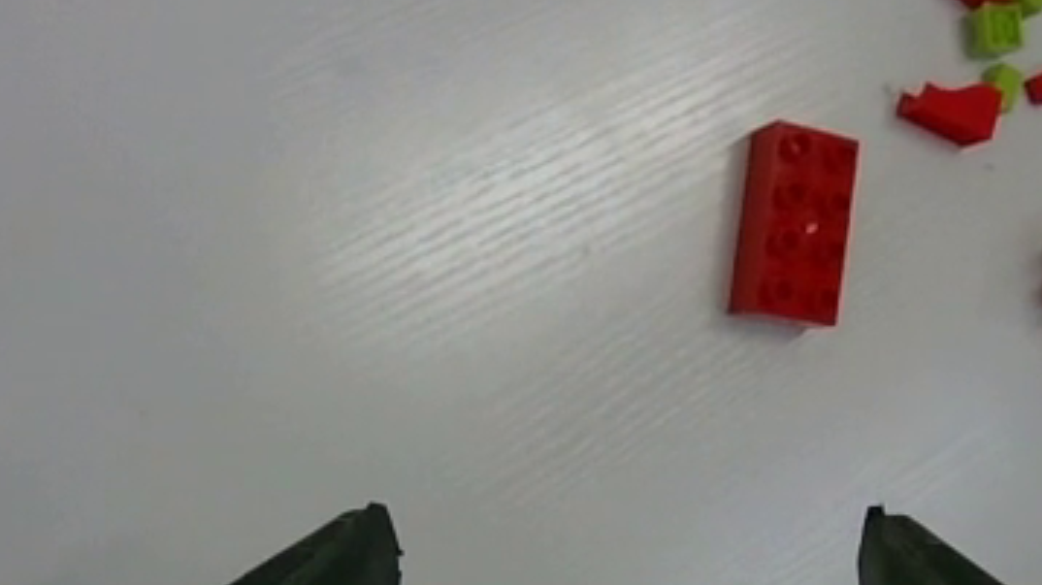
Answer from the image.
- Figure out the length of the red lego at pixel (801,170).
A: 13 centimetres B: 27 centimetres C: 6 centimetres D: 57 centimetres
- C
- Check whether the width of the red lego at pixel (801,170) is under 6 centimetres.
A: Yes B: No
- A
